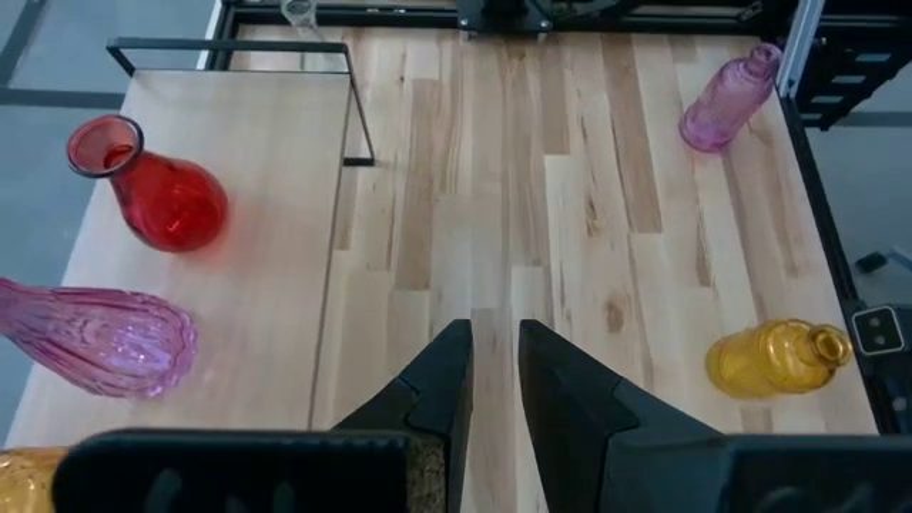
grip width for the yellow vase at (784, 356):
6 cm
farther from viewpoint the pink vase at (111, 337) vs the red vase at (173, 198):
the red vase
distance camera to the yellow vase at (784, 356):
38 cm
